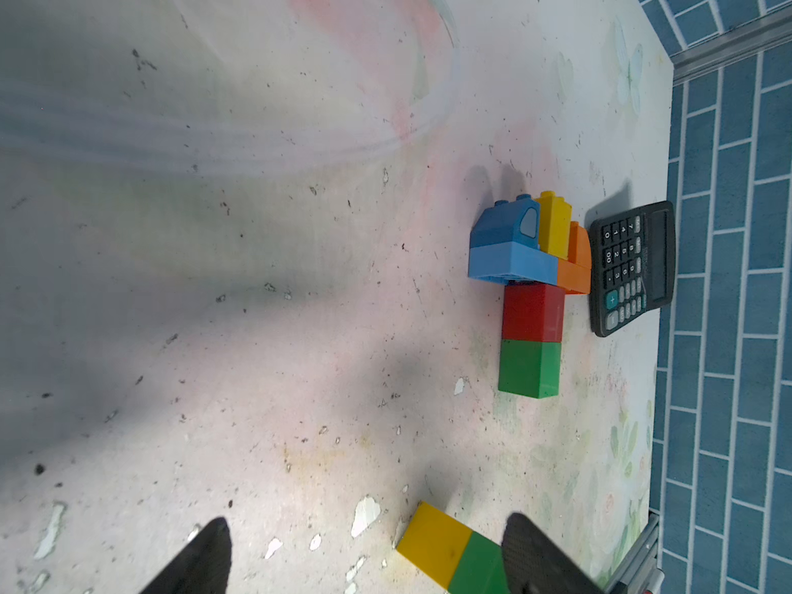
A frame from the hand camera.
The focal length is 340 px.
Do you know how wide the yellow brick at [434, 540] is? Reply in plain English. That'd be about 35 millimetres.
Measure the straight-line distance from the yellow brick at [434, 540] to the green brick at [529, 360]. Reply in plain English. Somewhere around 131 millimetres.
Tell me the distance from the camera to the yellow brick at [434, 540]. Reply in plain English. Roughly 196 millimetres from the viewpoint.
